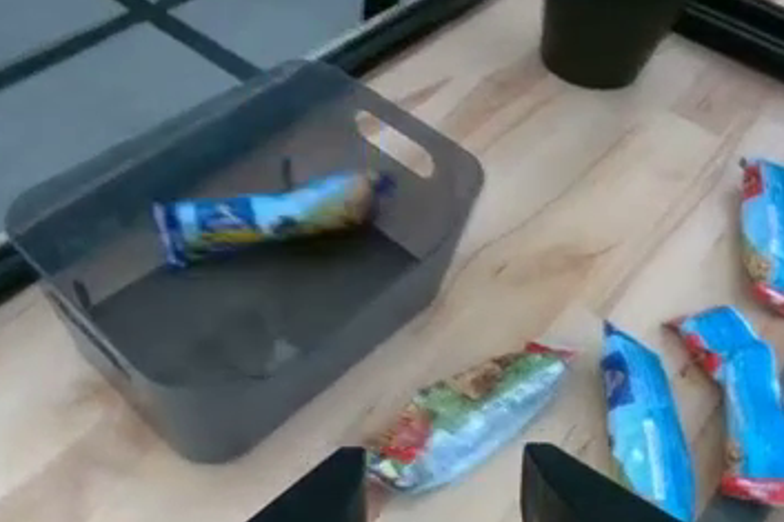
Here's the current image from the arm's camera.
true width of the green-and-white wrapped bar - 0.043m
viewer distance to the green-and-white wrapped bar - 0.348m
